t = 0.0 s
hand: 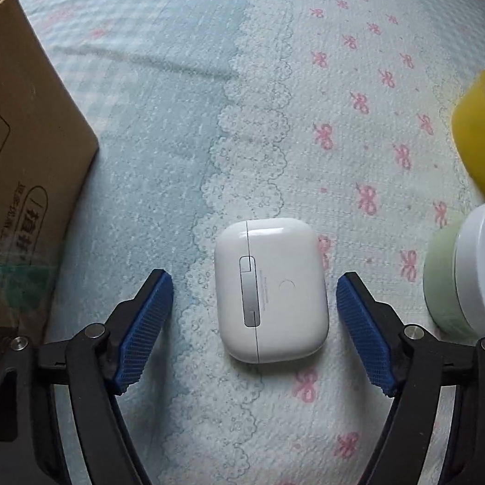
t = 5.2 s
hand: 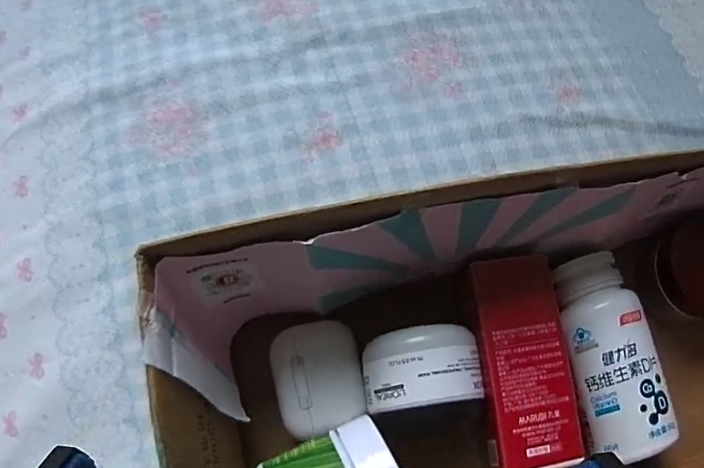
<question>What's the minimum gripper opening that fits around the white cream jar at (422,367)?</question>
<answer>1.4 inches.</answer>
